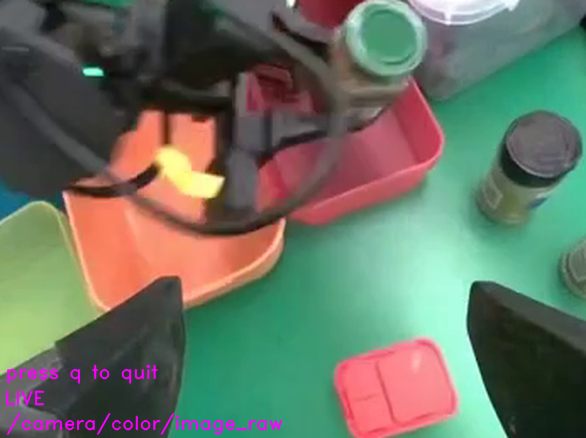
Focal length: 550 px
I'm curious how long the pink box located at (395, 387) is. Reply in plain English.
The longest measurement of the pink box located at (395, 387) is around 2.6 inches.

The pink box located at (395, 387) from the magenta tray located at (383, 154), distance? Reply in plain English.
Between the pink box located at (395, 387) and the magenta tray located at (383, 154), the distance is 7.9 inches.

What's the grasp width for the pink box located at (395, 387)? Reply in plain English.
The width across the pink box located at (395, 387) works out to 1.9 inches.

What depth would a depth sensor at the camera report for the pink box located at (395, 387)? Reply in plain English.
From where the picture was taken, the pink box located at (395, 387) is about 12.7 inches away.

